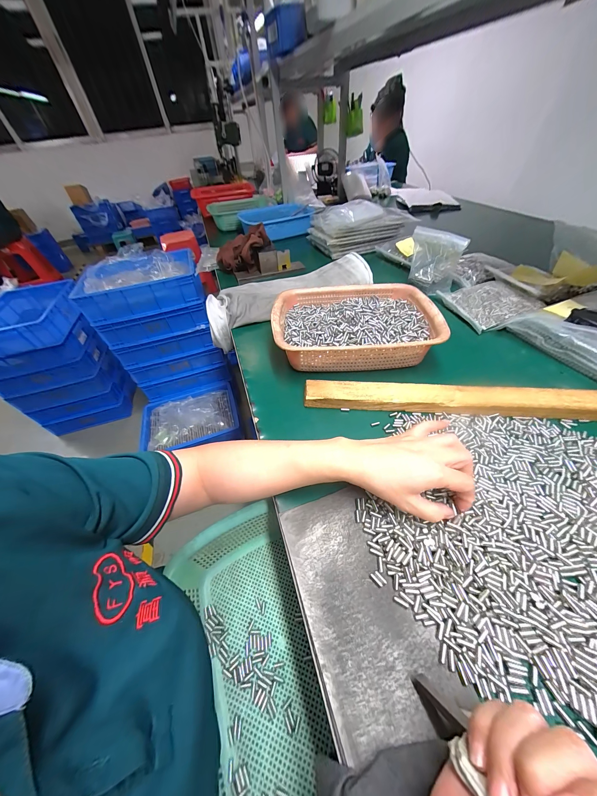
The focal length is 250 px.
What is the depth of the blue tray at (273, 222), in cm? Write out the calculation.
Edge pixels: (240, 222), (318, 209)
True span ≈ 30.9 cm
Apparent span = √((318 - 240)² + (222 - 209)²) = 79 px
Distance = focal length · true span / apparent span = 250 · 30.9 / 79 = 97.8 cm
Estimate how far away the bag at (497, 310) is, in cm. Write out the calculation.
Edge pixels: (438, 293), (544, 306)
True span ≈ 23.6 cm
Apparent span = √((544 - 438)² + (306 - 293)²) = 107 px
Distance = focal length · true span / apparent span = 250 · 23.6 / 107 = 55.1 cm
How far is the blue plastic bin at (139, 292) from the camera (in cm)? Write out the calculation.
Edge pixels: (73, 299), (197, 272)
True span ≈ 47.0 cm
Apparent span = √((197 - 73)² + (299 - 272)²) = 127 px
Distance = focal length · true span / apparent span = 250 · 47.0 / 127 = 92.5 cm
